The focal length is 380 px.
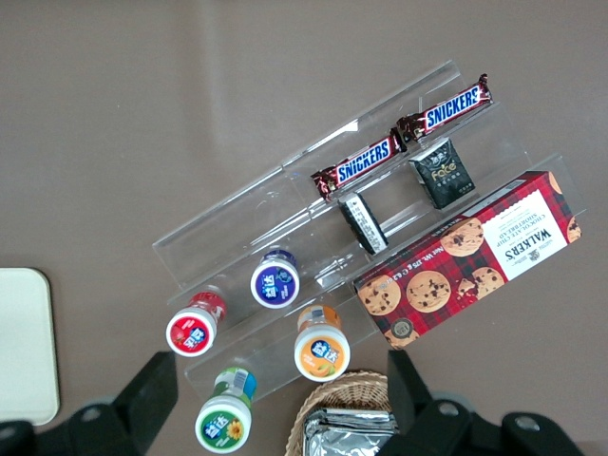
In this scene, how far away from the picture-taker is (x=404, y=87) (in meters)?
0.561

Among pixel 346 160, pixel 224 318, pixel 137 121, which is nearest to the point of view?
pixel 346 160

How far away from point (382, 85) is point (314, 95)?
0.101m

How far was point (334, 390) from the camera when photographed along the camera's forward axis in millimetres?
606

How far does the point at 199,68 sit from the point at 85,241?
31.4 cm

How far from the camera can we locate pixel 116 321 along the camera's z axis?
599 millimetres

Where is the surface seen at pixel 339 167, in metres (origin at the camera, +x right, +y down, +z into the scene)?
(0.036, -0.070, 0.458)

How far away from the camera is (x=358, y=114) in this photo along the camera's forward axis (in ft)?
1.854

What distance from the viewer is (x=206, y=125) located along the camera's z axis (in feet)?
1.849

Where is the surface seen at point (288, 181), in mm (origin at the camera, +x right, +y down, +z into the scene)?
(-33, -66, 575)

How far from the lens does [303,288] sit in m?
0.559

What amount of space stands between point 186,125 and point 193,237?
0.167 metres

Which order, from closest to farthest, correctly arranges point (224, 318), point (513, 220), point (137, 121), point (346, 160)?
point (513, 220)
point (346, 160)
point (224, 318)
point (137, 121)

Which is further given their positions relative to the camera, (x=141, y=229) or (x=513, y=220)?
(x=141, y=229)

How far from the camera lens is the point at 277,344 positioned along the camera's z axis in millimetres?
504

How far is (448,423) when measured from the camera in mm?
95

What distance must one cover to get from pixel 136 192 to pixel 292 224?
0.788ft

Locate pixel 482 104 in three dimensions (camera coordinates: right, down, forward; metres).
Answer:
(0.211, -0.147, 0.463)

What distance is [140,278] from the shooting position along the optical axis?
0.589 metres

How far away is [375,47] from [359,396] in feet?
1.807

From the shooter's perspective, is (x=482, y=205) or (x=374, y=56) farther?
(x=374, y=56)

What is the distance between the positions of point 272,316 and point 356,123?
30.8 cm
